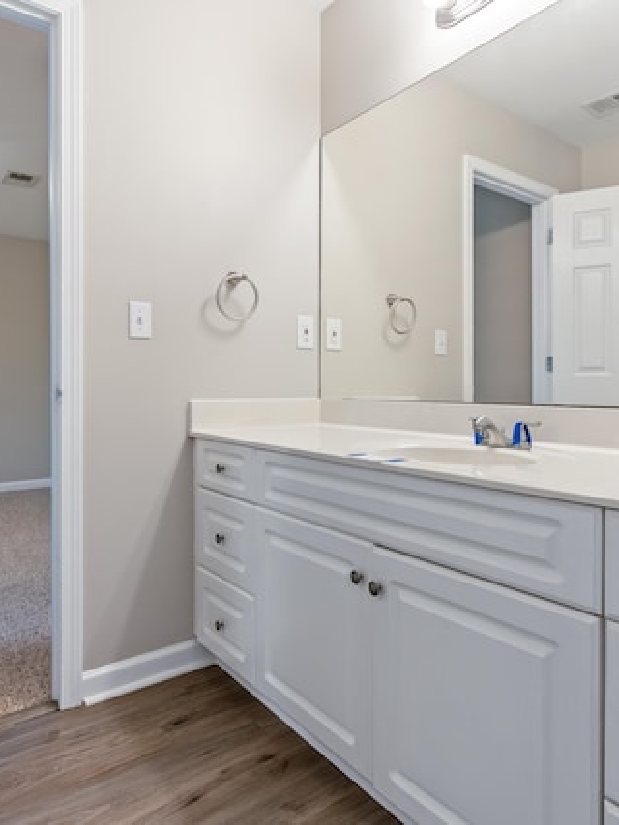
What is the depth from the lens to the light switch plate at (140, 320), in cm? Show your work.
Edges: (140, 301), (140, 340)
True size across the line of sight ≈ 12.3 cm
Apparent size = 340 − 301 = 39 px
Focal length ≈ 560 px
Depth = focal length × true size ÷ apparent size = 560 × 12.3 ÷ 39 = 176.6 cm
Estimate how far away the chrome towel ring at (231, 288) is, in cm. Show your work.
Edges: (236, 271), (236, 323)
True size across the line of sight ≈ 17.8 cm
Apparent size = 323 − 271 = 52 px
Depth = focal length × true size ÷ apparent size = 560 × 17.8 ÷ 52 = 191.7 cm
